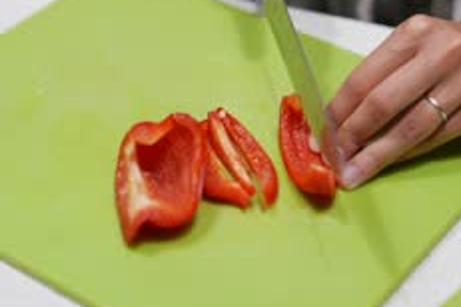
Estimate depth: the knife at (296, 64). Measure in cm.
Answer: about 97.5 cm
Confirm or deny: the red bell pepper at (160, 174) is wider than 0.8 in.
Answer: yes
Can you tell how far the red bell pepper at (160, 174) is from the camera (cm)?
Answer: about 96.7 cm
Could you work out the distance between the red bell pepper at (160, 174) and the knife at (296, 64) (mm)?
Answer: about 99 mm
